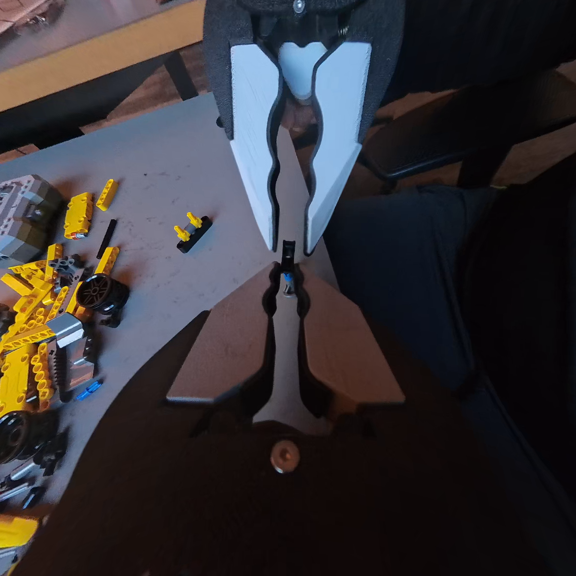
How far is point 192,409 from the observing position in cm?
6.2

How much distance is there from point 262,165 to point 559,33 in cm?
29.4

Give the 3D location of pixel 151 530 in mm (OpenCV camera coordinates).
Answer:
(-23, 41, 41)

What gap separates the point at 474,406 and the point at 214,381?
0.766ft

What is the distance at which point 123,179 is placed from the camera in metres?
0.28

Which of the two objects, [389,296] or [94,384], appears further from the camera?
[389,296]

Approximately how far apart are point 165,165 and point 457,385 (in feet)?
1.24

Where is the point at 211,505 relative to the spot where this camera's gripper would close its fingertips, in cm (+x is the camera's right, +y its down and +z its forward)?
(-1.3, 5.4, -10.9)

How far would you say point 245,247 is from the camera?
0.685ft

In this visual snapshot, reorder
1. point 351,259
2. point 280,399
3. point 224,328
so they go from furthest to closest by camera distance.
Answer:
point 351,259
point 280,399
point 224,328

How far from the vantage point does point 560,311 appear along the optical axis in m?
0.15

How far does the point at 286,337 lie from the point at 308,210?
86 millimetres

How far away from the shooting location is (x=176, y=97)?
158.5 cm

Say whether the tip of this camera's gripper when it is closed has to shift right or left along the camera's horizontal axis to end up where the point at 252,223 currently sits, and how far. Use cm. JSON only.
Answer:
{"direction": "left", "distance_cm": 3.2}

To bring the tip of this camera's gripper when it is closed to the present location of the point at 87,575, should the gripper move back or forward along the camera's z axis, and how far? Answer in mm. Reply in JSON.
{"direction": "back", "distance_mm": 116}

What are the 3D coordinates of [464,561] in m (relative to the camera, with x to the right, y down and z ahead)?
(0.028, 0.043, 0.038)

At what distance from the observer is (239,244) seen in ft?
0.69

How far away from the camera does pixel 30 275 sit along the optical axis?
9.34 inches

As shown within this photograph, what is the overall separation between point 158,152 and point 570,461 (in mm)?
461

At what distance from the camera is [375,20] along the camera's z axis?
108 mm

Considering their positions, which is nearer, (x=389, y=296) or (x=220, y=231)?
(x=220, y=231)

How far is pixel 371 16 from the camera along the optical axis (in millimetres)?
108

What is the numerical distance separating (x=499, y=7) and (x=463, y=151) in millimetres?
101

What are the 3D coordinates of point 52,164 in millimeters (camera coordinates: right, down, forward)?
(-321, -168, 329)

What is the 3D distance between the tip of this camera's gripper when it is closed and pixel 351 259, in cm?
15.2

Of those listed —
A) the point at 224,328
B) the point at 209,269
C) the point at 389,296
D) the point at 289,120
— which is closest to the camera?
the point at 224,328
